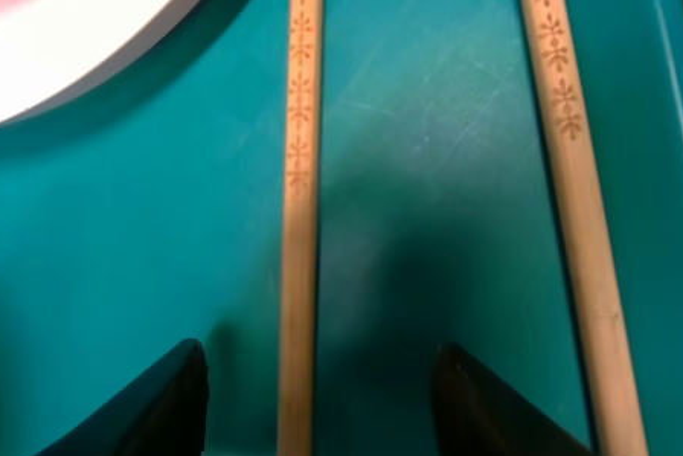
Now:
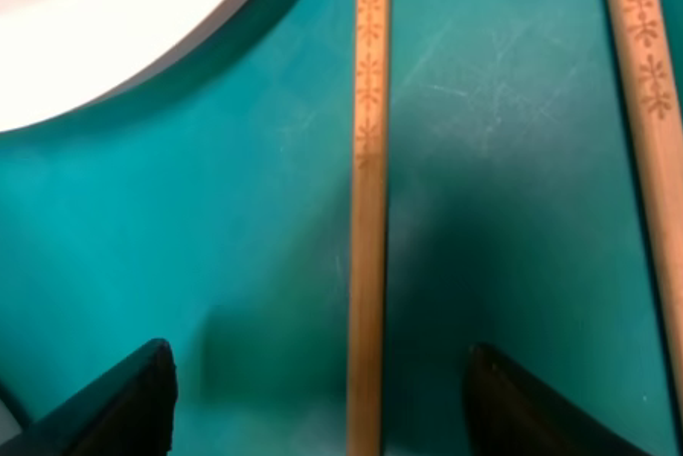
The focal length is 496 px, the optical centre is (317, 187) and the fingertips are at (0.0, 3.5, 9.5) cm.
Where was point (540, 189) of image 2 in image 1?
[468, 208]
